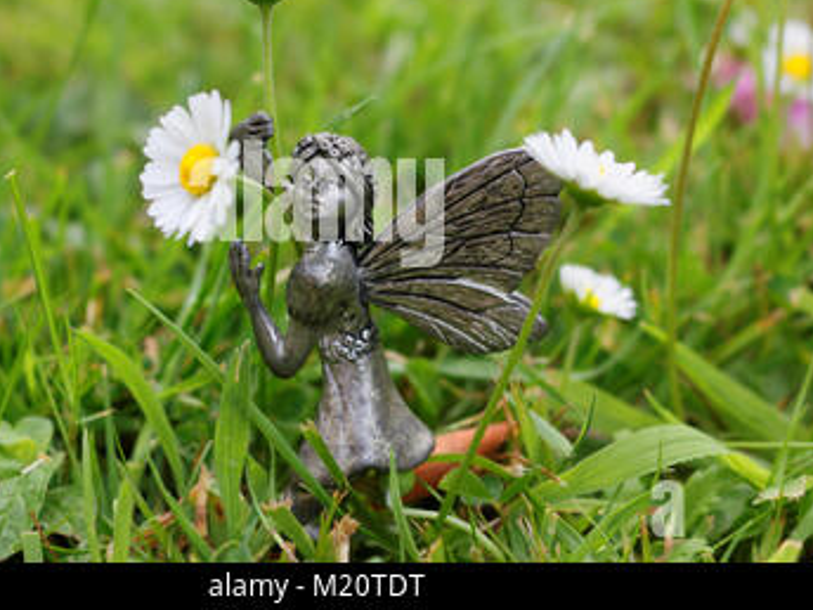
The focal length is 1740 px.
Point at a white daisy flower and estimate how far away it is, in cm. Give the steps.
Position in the image: (192, 169)
Edge pixels: (187, 242), (202, 93)
Size in pixels = sqrt((202 - 187)^2 + (242 - 93)^2) = 150 px
Actual size ≈ 2.1 cm
Depth = focal length * actual size / size in pixels = 1740 * 2.1 / 150 = 24.4 cm
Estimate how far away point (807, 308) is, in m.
0.308
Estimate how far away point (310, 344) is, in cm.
25.3
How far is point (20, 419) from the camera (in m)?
0.284
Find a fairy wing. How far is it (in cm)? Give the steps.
Position in the image: (466, 254)
Edge pixels: (407, 320), (542, 169)
Size in pixels = sqrt((542 - 407)^2 + (320 - 169)^2) = 203 px
Actual size ≈ 3.0 cm
Depth = focal length * actual size / size in pixels = 1740 * 3.0 / 203 = 25.7 cm
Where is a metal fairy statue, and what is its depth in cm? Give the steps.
Position in the image: (391, 280)
Edge pixels: (306, 464), (504, 152)
Size in pixels = sqrt((504 - 306)^2 + (464 - 152)^2) = 370 px
Actual size ≈ 5.4 cm
Depth = focal length * actual size / size in pixels = 1740 * 5.4 / 370 = 25.4 cm
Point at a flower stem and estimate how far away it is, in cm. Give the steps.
Position in the image: (514, 353)
Edge pixels: (438, 526), (575, 209)
Size in pixels = sqrt((575 - 438)^2 + (526 - 209)^2) = 345 px
Actual size ≈ 4.7 cm
Depth = focal length * actual size / size in pixels = 1740 * 4.7 / 345 = 23.7 cm
